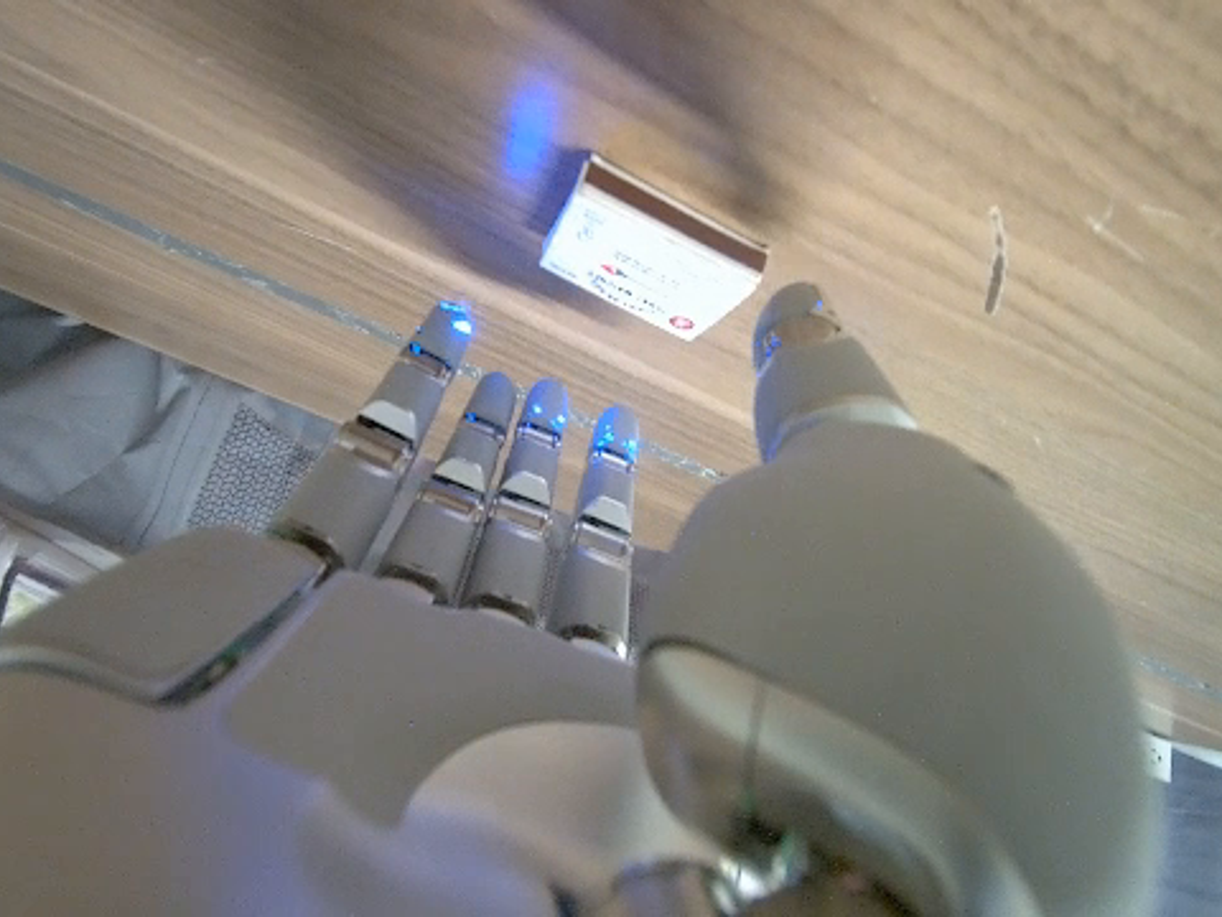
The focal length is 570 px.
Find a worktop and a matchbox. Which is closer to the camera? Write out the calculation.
Worktop: pixel (1047, 383), depth ≈ 17.1 cm
Matchbox: pixel (653, 248), depth ≈ 14.9 cm
Depths: 14.9 < 17.1
Closer: matchbox
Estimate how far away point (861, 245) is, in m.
0.14
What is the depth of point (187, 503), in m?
0.49
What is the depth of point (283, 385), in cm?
46.6
